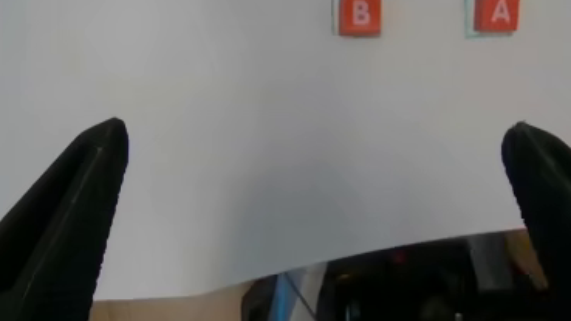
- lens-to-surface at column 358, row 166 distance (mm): 414
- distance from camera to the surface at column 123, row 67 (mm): 378
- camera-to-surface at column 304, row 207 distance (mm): 413
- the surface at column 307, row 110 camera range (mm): 401
